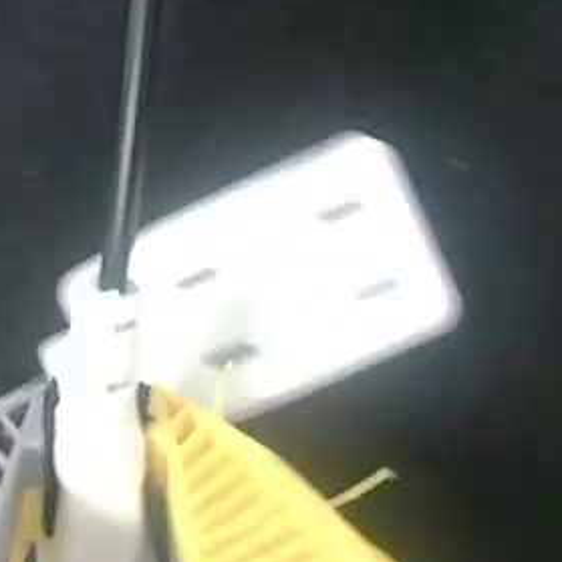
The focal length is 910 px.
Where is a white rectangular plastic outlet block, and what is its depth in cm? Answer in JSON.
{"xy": [297, 278], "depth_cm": 14.7}
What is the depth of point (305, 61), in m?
0.152
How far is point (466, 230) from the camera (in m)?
0.151
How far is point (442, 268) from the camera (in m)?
0.148
